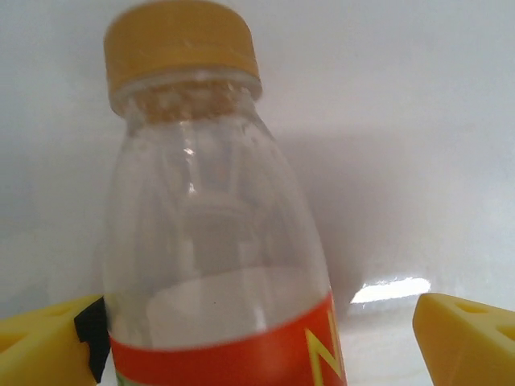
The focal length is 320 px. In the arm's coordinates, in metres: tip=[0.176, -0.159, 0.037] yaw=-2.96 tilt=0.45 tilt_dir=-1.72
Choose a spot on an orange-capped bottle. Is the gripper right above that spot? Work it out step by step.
Orange-capped bottle: pixel (219, 299)
Going straight down, the gripper lands at: (263, 310)
Offset right in the picture ≈ -0.013 m
Offset up in the picture ≈ 0.012 m
Picture right, in the arm's axes = (cos(yaw), sin(yaw)) = (cos(-2.96), sin(-2.96)) = (-0.984, -0.181)
Picture up, in the arm's axes = (-sin(yaw), cos(yaw)) = (0.181, -0.984)
Move = offset right × picture right + offset up × picture up = -0.013 × (-0.984, -0.181) + 0.012 × (0.181, -0.984) = (0.015, -0.009) m
Target = tip + move = (0.176, -0.159) + (0.015, -0.009) = (0.191, -0.168) m
Length of the move = √(0.015² + (-0.009)²) = 0.017 m
Lined up (within 0.02 m)? 0.017 < 0.02, so yes
